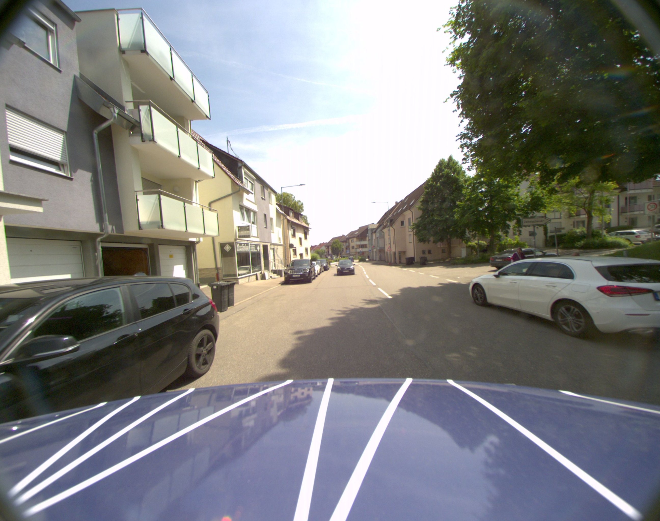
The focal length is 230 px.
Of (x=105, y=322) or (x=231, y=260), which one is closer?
(x=105, y=322)

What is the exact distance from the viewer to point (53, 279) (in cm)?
604

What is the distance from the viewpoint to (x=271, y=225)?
22813mm

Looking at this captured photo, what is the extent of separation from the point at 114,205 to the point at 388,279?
15.0 m

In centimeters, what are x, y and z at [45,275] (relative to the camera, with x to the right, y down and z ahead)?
(-726, 32, 588)

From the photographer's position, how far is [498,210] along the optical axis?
23.1 meters

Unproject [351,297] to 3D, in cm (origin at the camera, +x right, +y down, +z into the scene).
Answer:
(86, 149, 1019)

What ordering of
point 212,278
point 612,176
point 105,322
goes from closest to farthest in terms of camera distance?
point 105,322, point 612,176, point 212,278

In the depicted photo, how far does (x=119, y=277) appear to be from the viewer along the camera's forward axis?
9.29 meters

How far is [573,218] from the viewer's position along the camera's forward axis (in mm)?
30510

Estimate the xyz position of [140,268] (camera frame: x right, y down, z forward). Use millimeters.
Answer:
(-7672, 205, 9325)

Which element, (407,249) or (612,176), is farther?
(407,249)

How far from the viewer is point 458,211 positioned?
84.7ft

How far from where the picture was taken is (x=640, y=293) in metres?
3.44

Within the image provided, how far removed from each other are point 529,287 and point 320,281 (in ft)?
45.3

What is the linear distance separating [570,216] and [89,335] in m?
45.1

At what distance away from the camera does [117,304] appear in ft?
7.55

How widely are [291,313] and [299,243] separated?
27357mm

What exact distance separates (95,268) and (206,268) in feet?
26.3

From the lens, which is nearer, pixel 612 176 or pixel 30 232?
pixel 30 232

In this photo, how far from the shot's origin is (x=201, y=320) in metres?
3.41

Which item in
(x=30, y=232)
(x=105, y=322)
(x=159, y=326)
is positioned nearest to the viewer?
(x=105, y=322)

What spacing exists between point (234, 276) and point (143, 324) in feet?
47.5
